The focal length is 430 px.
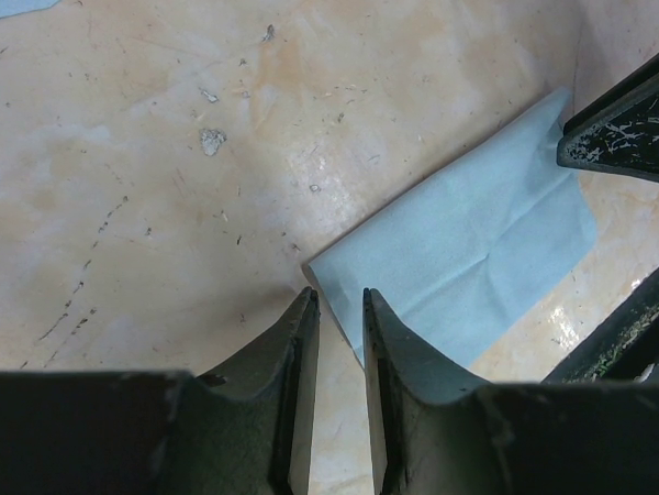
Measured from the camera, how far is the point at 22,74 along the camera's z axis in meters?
0.12

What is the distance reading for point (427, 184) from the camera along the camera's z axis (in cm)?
17.2

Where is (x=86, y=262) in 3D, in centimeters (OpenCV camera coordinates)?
(-7.4, 0.5, 13.2)

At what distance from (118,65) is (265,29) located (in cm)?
5.0

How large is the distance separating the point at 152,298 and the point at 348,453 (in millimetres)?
94

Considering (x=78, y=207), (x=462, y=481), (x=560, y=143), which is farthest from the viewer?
(x=560, y=143)

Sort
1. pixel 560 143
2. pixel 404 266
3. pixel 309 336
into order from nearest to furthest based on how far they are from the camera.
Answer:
pixel 309 336 → pixel 404 266 → pixel 560 143

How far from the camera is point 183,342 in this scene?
0.467ft

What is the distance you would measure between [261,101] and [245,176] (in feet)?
0.09

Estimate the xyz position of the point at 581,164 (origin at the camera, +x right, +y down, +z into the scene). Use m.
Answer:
(0.110, -0.036, 0.183)

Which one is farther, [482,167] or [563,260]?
[563,260]

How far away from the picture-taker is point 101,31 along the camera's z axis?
13.1 cm

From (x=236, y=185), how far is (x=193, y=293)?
3.9 centimetres

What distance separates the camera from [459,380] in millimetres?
73

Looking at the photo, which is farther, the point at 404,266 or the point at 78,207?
the point at 404,266

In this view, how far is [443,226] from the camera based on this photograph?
0.17 metres

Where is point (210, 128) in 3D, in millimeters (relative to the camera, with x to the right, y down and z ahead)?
(-40, -40, 143)

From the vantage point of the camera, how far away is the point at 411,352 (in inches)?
3.58

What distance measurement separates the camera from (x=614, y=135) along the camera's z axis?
0.17 meters

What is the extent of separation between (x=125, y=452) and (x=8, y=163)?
0.13m

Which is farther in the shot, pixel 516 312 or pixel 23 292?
pixel 516 312

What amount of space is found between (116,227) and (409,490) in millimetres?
114

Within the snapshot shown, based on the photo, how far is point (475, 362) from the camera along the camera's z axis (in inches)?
7.30
